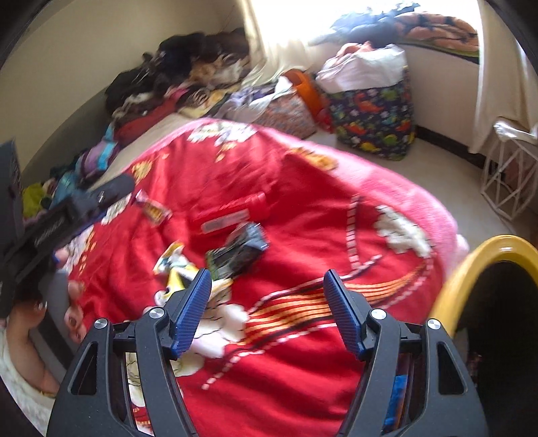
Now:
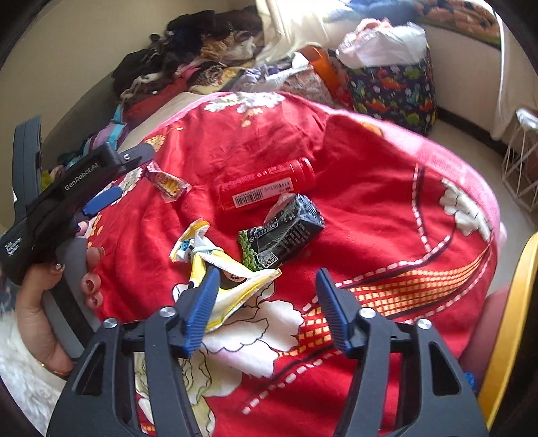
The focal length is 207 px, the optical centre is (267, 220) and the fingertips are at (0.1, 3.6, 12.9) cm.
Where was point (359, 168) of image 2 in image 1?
[306, 200]
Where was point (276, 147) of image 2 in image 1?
[241, 181]
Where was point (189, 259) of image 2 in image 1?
[167, 272]
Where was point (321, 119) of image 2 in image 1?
[282, 155]
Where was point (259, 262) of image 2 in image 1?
[219, 274]
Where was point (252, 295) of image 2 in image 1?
[211, 299]
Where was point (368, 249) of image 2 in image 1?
[300, 266]
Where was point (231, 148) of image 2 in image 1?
[206, 180]
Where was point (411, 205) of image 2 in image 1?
[346, 230]
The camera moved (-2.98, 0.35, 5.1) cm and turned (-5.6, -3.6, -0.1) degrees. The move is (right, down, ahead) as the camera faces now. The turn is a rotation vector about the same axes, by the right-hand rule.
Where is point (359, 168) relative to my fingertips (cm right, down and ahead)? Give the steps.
In image 1: (306, 200)
Lens distortion: too large to triangulate
Depth ≈ 18.6 cm
Right of the camera ≈ 9.1 cm
Down from the camera ≈ -5.1 cm
From the fingertips = (right, down, depth) − fingertips = (9.1, -5.1, 18.6) − (0.1, 3.6, 12.9) = (9.0, -8.7, 5.7) cm
Would closing now pinch that exact spot? no
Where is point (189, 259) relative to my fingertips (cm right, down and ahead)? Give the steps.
In image 1: (167, 272)
Lens distortion: too large to triangulate
Depth ≈ 16.9 cm
Right of the camera ≈ -6.8 cm
Down from the camera ≈ 3.4 cm
From the fingertips = (right, down, depth) − fingertips = (-6.8, 3.4, 16.9) − (0.1, 3.6, 12.9) = (-6.9, -0.2, 4.0) cm
Would closing now pinch that exact spot? no
